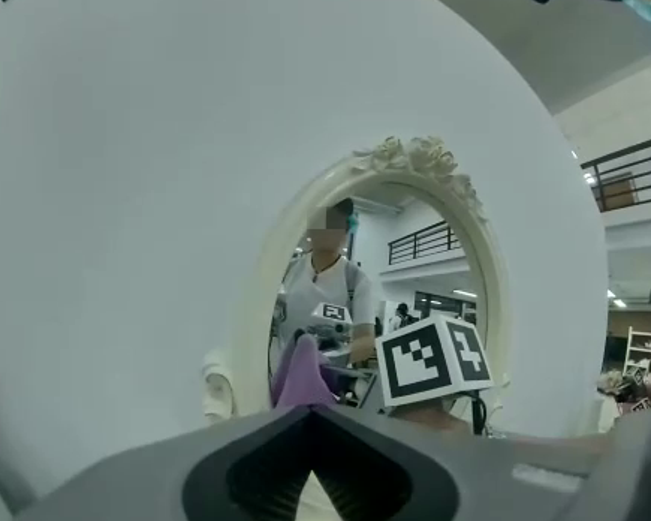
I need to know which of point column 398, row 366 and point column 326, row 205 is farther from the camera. point column 326, row 205
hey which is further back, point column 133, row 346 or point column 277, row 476 point column 133, row 346
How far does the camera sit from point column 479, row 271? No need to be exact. approx. 45 cm
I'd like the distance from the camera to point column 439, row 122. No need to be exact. approx. 45 cm
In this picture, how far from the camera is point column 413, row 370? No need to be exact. approx. 16 cm
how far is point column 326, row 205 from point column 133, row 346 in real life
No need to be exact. approx. 33 cm
